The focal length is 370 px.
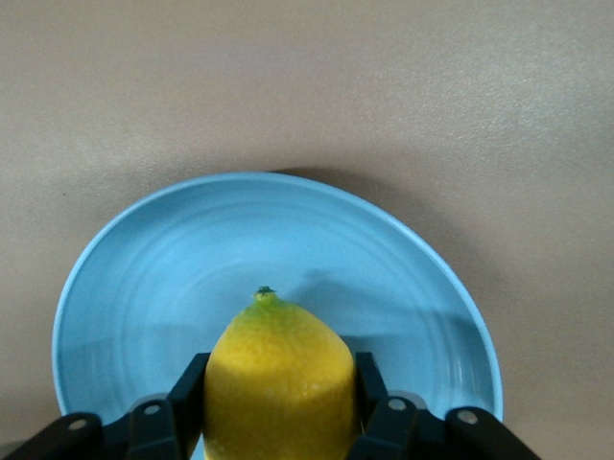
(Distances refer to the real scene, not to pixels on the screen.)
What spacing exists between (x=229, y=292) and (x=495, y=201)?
0.407 feet

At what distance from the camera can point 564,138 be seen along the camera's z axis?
145 millimetres

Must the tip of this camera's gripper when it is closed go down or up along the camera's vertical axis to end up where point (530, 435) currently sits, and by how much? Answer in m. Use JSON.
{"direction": "down", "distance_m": 0.036}

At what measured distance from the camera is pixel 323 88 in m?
0.156

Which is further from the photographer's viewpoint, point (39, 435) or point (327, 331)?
point (327, 331)

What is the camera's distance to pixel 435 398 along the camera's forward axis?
164mm

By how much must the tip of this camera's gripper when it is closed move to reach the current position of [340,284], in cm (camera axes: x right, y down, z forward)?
(2.4, -3.6, 0.1)

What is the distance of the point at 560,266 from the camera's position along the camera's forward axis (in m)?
0.155

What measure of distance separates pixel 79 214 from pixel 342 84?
14.5 cm

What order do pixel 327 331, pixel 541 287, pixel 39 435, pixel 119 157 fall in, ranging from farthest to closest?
pixel 119 157 → pixel 541 287 → pixel 327 331 → pixel 39 435

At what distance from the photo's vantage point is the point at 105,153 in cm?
17.8

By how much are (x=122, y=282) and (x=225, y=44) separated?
117 millimetres

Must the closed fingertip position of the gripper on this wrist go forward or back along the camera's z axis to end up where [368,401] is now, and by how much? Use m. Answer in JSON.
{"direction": "back", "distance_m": 0.043}

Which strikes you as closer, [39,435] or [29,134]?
[39,435]

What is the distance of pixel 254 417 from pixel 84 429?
4.6 cm

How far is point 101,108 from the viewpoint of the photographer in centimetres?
17.4

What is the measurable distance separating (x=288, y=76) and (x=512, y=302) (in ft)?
0.452

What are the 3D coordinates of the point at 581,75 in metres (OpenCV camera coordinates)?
(0.103, -0.059, 0.139)

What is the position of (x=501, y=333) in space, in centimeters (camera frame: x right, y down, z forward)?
(8.6, 4.6, 16.5)

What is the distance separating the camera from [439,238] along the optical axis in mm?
160

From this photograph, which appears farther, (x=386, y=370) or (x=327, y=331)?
(x=386, y=370)

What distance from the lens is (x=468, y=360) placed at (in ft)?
0.495

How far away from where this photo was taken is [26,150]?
185 millimetres

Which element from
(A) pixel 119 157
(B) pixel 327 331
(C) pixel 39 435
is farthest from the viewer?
(A) pixel 119 157

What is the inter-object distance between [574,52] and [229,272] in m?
0.165

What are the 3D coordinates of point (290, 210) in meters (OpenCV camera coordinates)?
(-0.008, -0.009, 0.156)

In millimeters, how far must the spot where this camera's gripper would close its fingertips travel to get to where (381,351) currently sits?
44
